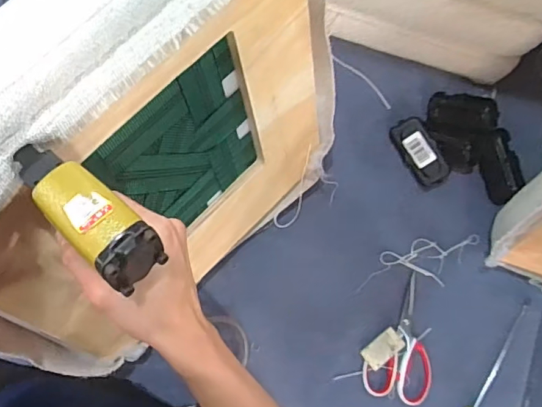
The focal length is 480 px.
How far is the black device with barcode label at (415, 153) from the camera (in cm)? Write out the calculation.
Endpoints: (400, 121), (438, 185)
Physical size ≈ 11.6 cm
Size in the image = √((438 - 400)² + (185 - 121)²) = 74 px
Distance = focal length × physical size / size in the image = 480 × 11.6 / 74 = 75.2 cm
